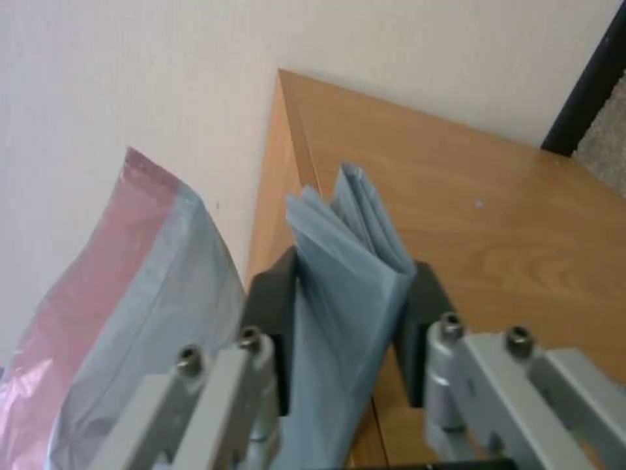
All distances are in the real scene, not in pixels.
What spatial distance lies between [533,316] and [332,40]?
0.298 metres

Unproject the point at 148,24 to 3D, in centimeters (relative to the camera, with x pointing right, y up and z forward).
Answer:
(-17.1, 16.4, 32.7)

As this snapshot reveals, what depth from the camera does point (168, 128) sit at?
37.9 cm

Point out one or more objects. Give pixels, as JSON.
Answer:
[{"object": "bag", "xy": [345, 288]}]

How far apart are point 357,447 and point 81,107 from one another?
15.56 inches

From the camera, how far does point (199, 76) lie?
0.359 m

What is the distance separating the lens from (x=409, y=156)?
12.18 inches

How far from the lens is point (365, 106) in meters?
0.372

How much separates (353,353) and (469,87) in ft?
1.436

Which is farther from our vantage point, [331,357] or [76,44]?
[76,44]

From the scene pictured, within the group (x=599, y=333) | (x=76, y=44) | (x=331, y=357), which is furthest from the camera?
(x=76, y=44)

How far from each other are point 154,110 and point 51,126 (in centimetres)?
11.1

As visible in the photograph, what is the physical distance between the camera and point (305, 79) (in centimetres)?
37.7

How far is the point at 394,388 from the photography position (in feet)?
0.449

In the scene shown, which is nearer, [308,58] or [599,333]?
[599,333]

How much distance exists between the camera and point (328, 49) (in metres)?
0.377

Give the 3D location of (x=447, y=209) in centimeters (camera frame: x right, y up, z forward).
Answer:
(10.9, 1.6, 26.0)

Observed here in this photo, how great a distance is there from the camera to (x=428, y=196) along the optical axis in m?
0.266
